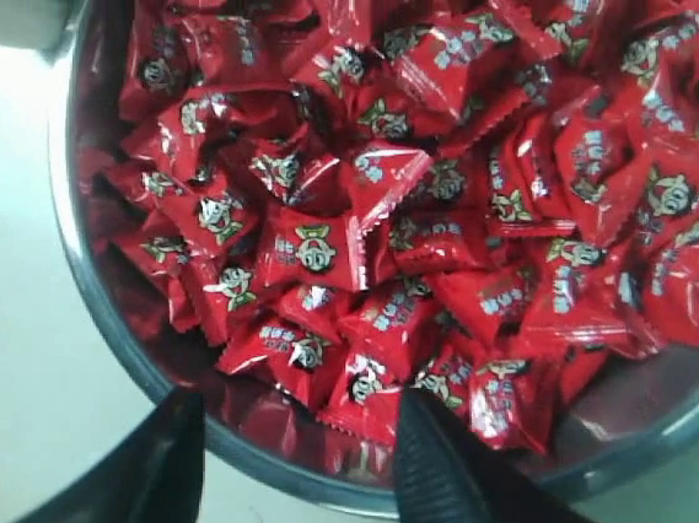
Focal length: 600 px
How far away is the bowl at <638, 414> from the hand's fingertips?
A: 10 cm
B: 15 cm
A
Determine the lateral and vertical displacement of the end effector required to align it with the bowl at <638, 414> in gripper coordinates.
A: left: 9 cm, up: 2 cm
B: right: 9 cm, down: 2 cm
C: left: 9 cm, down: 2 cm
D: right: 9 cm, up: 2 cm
B
